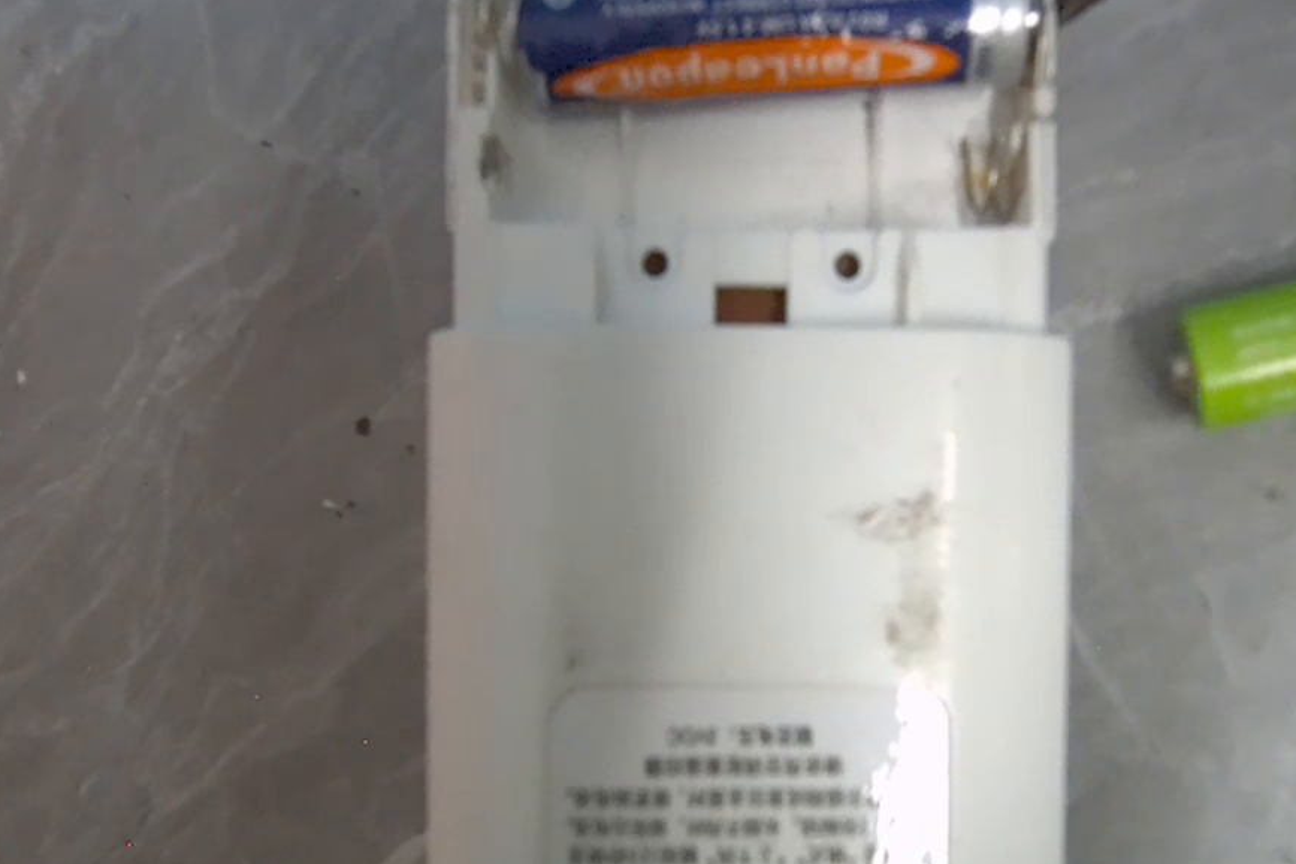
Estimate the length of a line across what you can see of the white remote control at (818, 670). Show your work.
Real size ≈ 5.2 cm
Opposite edges: (427, 667), (1064, 672)
Apparent size = √((1064 − 427)² + (672 − 667)²) = 637 px
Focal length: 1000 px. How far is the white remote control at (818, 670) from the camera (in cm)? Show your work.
Depth = focal length × real size / apparent size = 1000 × 5.2 / 637 = 8.2 cm
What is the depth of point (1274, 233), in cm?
9.0
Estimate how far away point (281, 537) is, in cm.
12.3
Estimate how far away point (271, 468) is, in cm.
12.3
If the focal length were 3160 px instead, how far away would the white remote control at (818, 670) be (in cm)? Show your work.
Depth = focal length × real size / apparent size = 3160 × 5.2 / 637 = 25.8 cm
